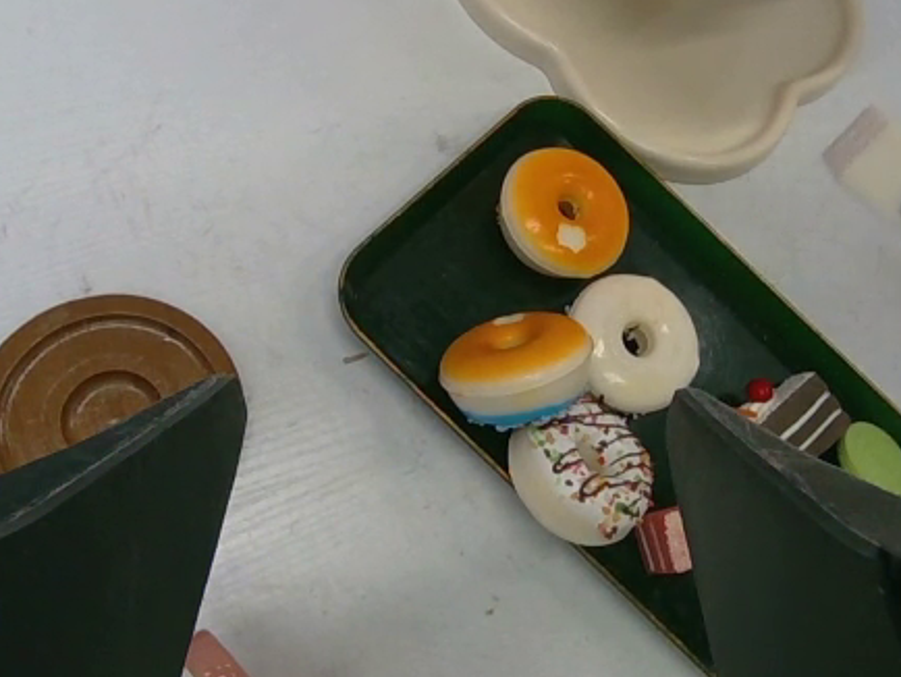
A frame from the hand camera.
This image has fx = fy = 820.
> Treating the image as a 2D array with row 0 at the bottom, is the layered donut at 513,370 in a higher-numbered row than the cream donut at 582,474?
yes
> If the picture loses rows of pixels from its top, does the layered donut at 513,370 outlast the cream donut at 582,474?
no
